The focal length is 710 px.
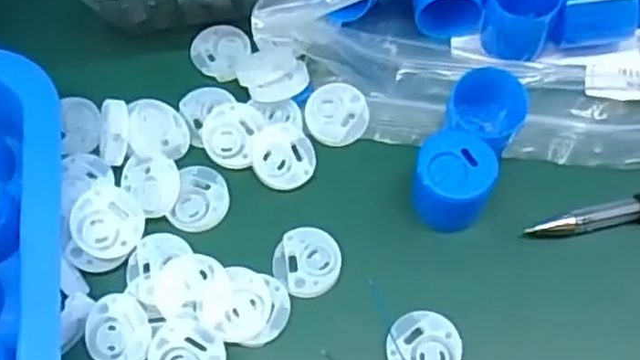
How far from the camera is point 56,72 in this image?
30.7cm

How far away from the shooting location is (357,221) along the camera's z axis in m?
0.280

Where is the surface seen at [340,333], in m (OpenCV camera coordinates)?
(0.007, 0.056, 0.259)

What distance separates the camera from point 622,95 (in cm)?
29.8

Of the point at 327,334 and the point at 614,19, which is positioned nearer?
the point at 327,334

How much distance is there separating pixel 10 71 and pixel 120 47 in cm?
5.3

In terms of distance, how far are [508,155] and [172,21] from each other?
160 mm

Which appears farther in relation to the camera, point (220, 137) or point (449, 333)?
point (220, 137)

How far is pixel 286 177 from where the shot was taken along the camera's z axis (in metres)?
0.284

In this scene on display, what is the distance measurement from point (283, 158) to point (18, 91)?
0.105 meters

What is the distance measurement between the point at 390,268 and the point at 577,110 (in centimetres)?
10.8

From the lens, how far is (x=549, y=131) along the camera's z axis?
0.967 ft

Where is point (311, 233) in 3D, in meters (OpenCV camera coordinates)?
(-0.003, 0.020, 0.273)

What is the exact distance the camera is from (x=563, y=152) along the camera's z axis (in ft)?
0.944

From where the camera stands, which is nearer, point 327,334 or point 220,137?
point 327,334

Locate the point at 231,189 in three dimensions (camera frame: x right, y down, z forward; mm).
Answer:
(-35, 4, 286)

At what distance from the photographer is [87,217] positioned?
264mm

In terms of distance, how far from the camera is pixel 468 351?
255mm

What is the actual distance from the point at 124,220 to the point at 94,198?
0.044 feet

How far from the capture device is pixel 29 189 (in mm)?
255

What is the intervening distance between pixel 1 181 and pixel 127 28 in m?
0.090
